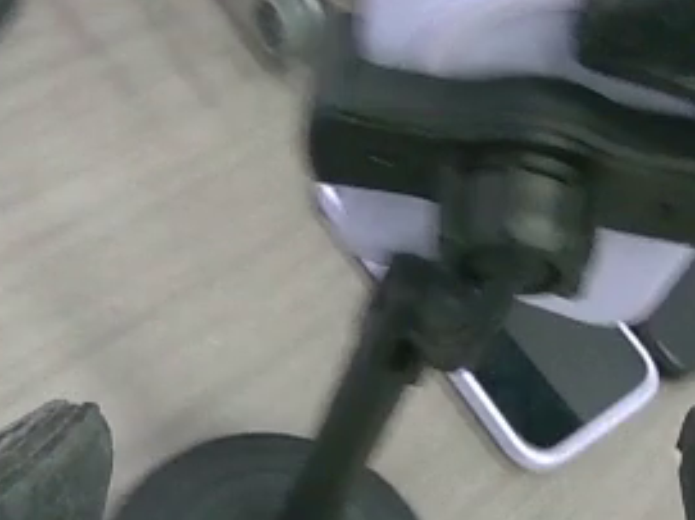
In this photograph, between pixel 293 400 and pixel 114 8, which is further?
pixel 114 8

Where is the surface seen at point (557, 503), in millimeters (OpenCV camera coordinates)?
(79, 92, 371)

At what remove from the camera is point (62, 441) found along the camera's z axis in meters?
0.130

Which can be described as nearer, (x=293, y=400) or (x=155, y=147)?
(x=293, y=400)

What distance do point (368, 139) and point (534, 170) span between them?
28mm

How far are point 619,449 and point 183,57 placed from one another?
0.797 ft

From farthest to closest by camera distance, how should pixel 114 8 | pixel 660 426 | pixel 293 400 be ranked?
pixel 114 8, pixel 660 426, pixel 293 400

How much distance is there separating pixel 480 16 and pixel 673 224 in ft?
0.157

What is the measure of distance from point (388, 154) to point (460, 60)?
2.0 centimetres

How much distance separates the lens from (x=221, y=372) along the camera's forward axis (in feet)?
1.206

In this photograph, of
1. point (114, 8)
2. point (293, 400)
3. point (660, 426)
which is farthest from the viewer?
point (114, 8)

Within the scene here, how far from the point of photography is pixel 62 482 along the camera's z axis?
0.130m

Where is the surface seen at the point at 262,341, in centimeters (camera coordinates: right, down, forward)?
(-3.1, 3.1, 37.7)

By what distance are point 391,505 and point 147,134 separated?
17.9 cm

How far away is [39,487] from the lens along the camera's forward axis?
0.122 m

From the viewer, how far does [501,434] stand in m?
0.372

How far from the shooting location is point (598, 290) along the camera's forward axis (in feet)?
0.641

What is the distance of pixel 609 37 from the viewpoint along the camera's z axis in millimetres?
145

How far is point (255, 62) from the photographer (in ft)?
1.458

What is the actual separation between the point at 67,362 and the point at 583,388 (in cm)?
19.3

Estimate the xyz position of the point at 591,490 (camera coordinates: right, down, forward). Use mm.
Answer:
(94, 89, 377)

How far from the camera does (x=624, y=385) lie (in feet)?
1.295
